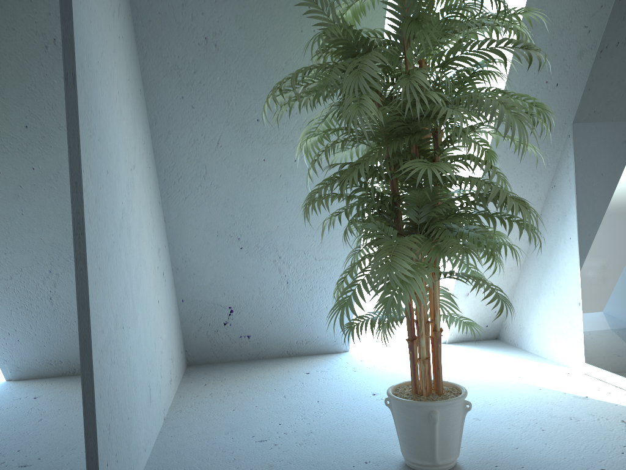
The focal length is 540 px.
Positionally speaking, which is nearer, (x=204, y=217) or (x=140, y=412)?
(x=140, y=412)

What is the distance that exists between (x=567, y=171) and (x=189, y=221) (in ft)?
6.91

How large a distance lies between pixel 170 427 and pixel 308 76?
166 centimetres

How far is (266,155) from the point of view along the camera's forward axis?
2.80 metres

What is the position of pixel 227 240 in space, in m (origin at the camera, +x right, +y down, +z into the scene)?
(-0.49, 0.03, 3.09)

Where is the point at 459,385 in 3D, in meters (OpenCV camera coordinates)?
(0.54, 0.55, 1.98)

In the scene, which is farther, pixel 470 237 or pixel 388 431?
pixel 388 431

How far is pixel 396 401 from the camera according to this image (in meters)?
1.88

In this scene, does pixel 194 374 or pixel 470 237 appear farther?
pixel 194 374

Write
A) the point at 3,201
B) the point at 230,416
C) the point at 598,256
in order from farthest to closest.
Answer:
the point at 598,256 → the point at 230,416 → the point at 3,201

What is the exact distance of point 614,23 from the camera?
8.44 ft

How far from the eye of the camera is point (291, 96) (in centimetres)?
214

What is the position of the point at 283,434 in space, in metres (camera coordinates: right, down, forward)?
(-0.12, 0.85, 2.31)

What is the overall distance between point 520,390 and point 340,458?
3.82ft

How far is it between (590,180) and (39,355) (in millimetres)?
2680

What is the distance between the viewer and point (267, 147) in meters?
2.78

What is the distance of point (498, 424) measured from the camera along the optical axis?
2.28 metres

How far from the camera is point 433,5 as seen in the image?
1.97 m

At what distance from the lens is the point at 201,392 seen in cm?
300

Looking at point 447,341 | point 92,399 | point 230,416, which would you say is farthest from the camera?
point 447,341

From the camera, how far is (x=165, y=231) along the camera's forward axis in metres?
2.98

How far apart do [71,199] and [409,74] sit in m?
1.15

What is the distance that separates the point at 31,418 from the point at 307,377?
2.25 meters
